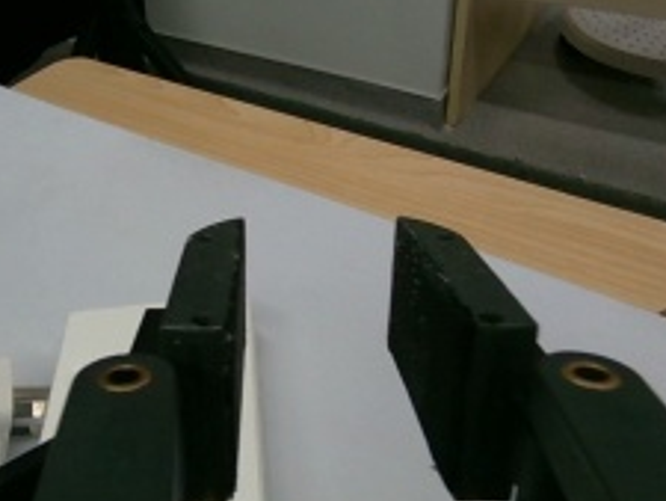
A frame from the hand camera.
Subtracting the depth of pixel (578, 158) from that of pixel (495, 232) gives -41.7 in.
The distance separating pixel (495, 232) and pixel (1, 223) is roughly 11.8 in.
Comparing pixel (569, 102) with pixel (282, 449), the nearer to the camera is pixel (282, 449).
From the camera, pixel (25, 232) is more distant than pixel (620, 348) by 2.7 in.
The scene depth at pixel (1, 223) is 14.9 in.
